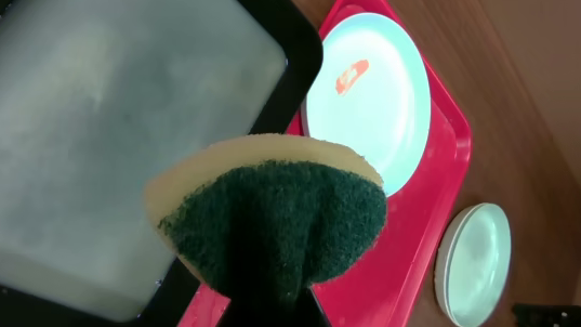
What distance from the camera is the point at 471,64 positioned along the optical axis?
1.660ft

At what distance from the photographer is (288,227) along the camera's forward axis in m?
0.07

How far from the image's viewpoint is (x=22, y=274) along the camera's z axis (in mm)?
204

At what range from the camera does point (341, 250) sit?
8.5cm

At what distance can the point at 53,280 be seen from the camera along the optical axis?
0.702 ft

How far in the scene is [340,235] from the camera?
0.08m

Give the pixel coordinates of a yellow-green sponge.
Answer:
(276,220)

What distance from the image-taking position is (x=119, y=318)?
9.40 inches

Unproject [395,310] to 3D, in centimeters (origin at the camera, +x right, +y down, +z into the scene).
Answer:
(13.0, 18.2, 43.4)

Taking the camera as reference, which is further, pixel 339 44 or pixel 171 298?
pixel 339 44

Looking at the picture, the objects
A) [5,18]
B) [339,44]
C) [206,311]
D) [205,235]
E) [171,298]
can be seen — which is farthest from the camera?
[339,44]

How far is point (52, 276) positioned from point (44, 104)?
10.8cm

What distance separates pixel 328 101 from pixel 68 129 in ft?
0.72

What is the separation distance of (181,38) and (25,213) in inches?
6.07

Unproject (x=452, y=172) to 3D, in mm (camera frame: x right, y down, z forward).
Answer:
(221, 13, 487)

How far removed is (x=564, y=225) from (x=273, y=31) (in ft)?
2.71

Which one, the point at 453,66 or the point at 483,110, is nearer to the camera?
the point at 453,66

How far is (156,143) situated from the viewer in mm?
248
